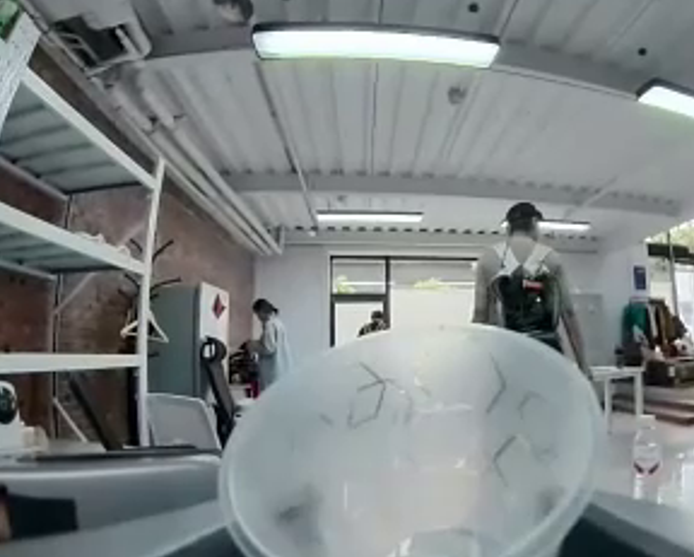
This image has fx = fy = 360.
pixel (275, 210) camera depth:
499 cm
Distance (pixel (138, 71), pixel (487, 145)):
283 cm
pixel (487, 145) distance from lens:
317 cm
